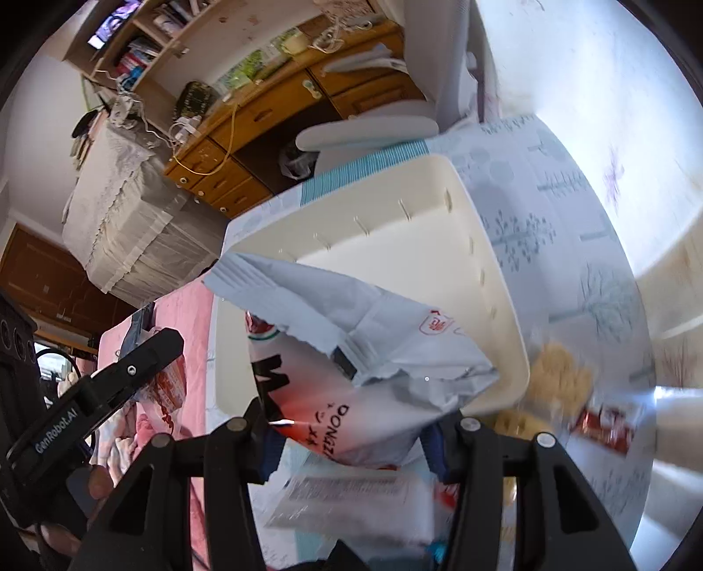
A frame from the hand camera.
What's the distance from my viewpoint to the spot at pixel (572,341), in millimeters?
212 mm.
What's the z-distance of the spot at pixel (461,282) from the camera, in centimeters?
About 29.0 cm from the camera.
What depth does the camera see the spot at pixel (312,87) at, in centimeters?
Close to 74.5 cm.
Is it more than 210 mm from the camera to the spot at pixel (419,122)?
Yes
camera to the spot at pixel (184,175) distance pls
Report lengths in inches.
Roughly 39.7 in.
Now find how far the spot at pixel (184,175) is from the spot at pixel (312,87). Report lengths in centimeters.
approx 73.7 cm
